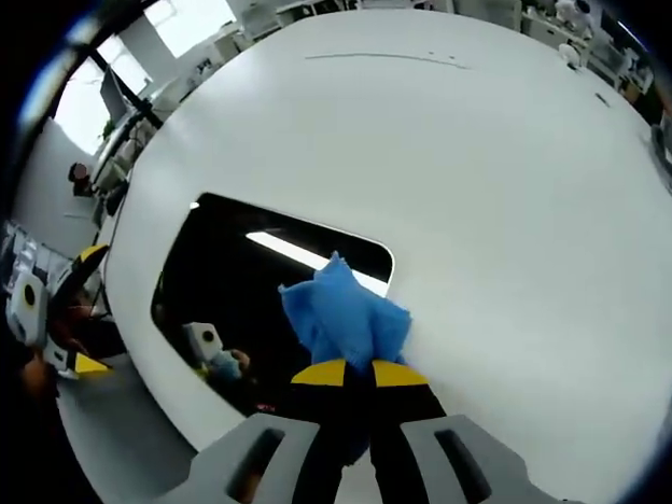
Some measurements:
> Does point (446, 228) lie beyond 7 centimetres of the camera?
yes
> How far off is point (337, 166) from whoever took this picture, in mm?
193 millimetres
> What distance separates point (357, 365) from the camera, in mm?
104 millimetres
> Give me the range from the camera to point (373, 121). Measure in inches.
8.1 inches
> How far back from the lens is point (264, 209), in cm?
18.9 centimetres
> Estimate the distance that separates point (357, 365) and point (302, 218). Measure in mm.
116 millimetres
